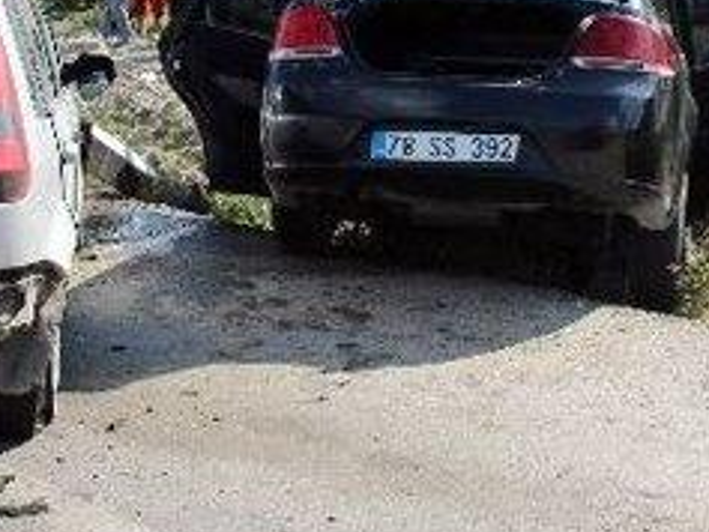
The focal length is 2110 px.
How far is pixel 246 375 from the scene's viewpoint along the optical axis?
24.5 ft

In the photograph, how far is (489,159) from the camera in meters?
8.29

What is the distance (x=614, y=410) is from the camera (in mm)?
7116

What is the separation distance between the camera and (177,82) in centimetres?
1014

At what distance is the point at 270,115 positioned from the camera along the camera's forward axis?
8.61m

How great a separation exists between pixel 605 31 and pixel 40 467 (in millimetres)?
3266

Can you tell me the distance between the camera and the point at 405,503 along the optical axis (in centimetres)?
596

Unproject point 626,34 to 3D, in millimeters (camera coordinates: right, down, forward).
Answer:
(1080, -920, 8383)

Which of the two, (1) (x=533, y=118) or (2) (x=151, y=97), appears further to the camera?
(2) (x=151, y=97)

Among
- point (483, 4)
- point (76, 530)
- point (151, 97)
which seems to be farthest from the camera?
point (151, 97)

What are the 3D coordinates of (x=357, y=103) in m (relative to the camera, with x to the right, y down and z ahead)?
(0.01, -0.65, 8.41)

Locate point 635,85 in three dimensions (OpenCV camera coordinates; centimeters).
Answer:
(110, -71, 829)

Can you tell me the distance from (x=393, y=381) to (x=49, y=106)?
163 centimetres

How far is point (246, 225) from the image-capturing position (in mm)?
10551

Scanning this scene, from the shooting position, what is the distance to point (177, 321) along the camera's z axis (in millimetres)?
8280

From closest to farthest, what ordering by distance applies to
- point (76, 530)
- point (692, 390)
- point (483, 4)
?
point (76, 530), point (692, 390), point (483, 4)

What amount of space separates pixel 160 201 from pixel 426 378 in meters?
4.24

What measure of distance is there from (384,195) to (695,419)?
193 centimetres

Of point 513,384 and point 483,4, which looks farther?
point 483,4

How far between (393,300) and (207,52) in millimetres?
1963

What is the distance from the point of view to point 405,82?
839 centimetres

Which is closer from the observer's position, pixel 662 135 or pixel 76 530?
pixel 76 530

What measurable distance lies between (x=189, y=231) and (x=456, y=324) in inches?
84.8
